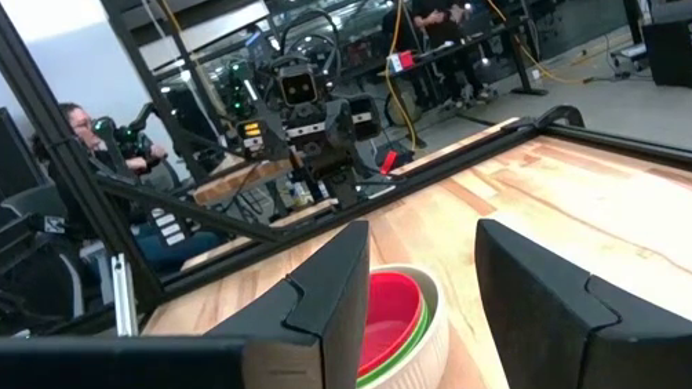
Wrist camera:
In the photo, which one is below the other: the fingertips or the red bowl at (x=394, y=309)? the red bowl at (x=394, y=309)
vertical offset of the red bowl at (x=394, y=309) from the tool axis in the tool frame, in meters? 0.182 down
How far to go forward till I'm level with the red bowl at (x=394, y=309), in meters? 0.211
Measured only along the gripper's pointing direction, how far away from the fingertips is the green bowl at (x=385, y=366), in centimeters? 13.6
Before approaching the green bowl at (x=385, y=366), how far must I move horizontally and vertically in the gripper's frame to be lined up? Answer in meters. 0.013 to the left, 0.169 down
